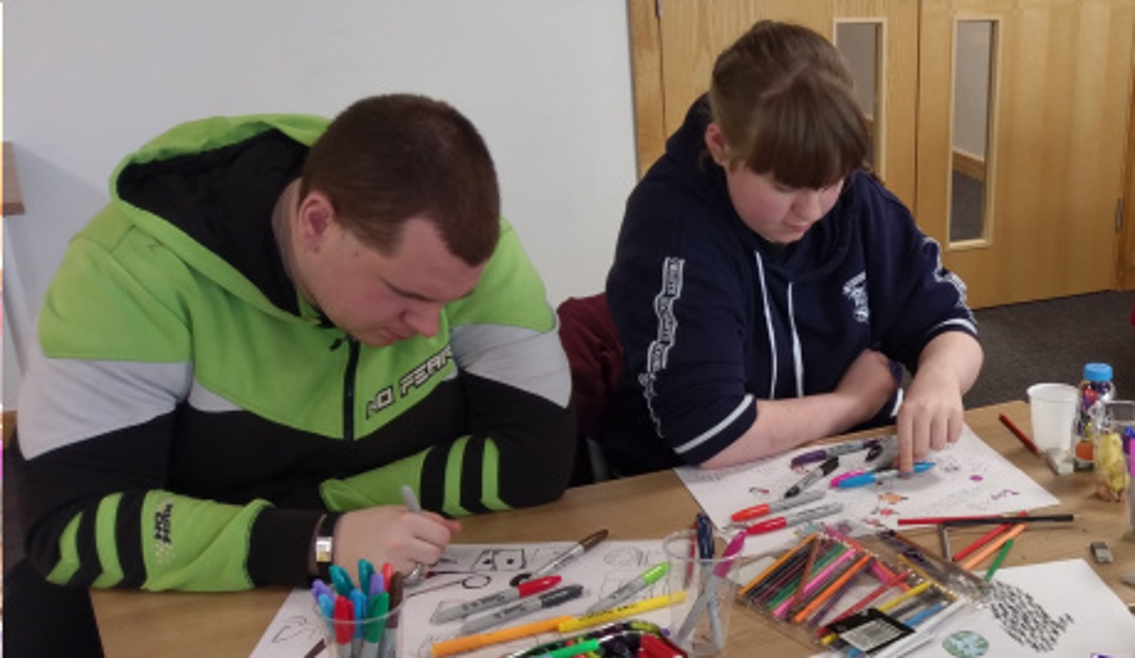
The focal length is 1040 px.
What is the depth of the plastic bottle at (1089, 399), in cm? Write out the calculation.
Edges: (1099, 362), (1089, 469)
True size across the line of sight ≈ 12.6 cm
Apparent size = √((1099 − 1089)² + (469 − 362)²) = 107 px
Distance from the camera = focal length × true size / apparent size = 1040 × 12.6 / 107 = 122.5 cm
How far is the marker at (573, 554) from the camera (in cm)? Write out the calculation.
Edges: (529, 579), (606, 529)
True size across the line of sight ≈ 9.5 cm
Apparent size = √((606 − 529)² + (579 − 529)²) = 92 px
Distance from the camera = focal length × true size / apparent size = 1040 × 9.5 / 92 = 107.4 cm
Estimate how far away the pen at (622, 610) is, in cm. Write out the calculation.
Edges: (557, 629), (687, 595)
True size across the line of sight ≈ 12.3 cm
Apparent size = √((687 − 557)² + (629 − 595)²) = 134 px
Distance from the camera = focal length × true size / apparent size = 1040 × 12.3 / 134 = 95.5 cm
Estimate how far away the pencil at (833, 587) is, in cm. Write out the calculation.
Edges: (796, 624), (871, 556)
True size across the line of sight ≈ 9.5 cm
Apparent size = √((871 − 796)² + (624 − 556)²) = 101 px
Distance from the camera = focal length × true size / apparent size = 1040 × 9.5 / 101 = 97.8 cm
